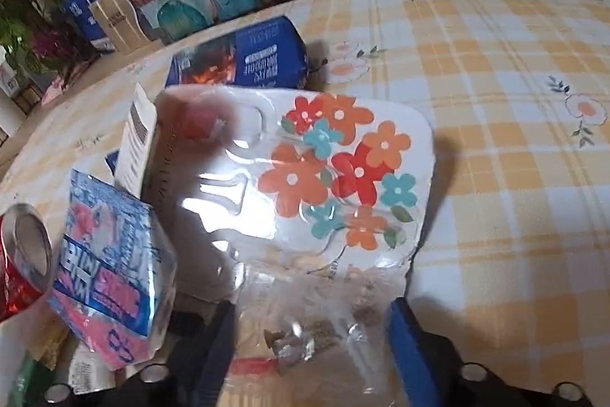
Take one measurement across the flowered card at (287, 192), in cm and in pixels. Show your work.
Physical size: about 8.4 cm
Edge pixels: (284, 267), (293, 90)
Apparent size = sqrt((293 - 284)^2 + (267 - 90)^2) = 177 px
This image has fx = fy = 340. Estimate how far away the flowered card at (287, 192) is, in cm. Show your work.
Depth = focal length * physical size / apparent size = 340 * 8.4 / 177 = 16.1 cm
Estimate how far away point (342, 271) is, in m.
0.148
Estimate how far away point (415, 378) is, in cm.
8.5
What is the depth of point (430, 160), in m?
0.141
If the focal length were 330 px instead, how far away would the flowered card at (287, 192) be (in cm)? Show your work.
Depth = focal length * physical size / apparent size = 330 * 8.4 / 177 = 15.7 cm
